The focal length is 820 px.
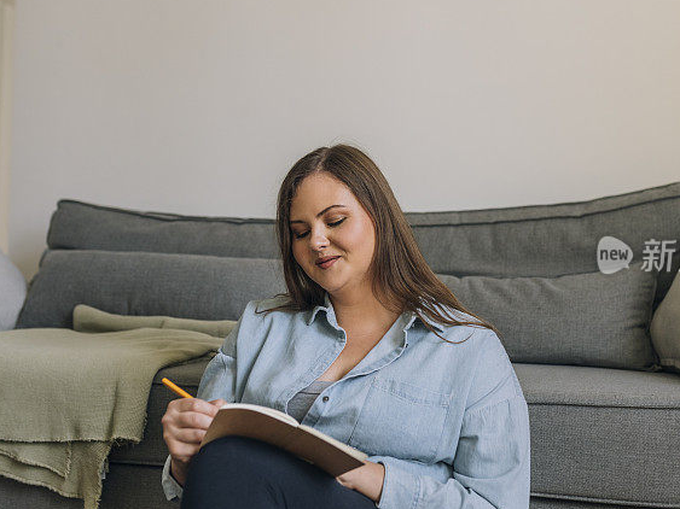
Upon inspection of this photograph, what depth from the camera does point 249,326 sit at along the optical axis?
4.29ft

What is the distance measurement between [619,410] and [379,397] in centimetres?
60

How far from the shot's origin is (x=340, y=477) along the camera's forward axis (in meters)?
1.03

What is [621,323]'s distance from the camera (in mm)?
1933

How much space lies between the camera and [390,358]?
1172 millimetres

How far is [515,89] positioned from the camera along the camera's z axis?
8.54 feet

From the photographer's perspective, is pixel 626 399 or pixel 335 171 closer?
pixel 335 171

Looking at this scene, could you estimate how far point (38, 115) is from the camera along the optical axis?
10.5ft

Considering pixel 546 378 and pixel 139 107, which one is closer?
pixel 546 378

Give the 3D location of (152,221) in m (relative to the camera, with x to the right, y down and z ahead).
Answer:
(-0.60, -0.11, 2.66)

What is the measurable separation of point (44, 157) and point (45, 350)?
58.7 inches

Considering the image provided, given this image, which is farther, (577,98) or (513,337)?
(577,98)

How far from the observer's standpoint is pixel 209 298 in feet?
7.44

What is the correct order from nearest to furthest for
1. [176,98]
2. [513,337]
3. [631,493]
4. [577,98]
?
[631,493]
[513,337]
[577,98]
[176,98]

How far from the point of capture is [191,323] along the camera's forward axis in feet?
7.21

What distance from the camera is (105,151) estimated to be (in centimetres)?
309

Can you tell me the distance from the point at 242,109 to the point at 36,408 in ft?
4.76

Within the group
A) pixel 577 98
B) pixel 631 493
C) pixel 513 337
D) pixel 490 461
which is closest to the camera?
pixel 490 461

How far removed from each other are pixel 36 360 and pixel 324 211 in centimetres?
95

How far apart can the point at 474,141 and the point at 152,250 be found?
1.08 m

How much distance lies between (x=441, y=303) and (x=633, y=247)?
41.8 inches

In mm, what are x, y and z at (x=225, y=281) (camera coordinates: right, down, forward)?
(-316, 75, 2273)

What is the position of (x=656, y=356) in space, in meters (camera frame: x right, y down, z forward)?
(0.76, 0.25, 1.92)
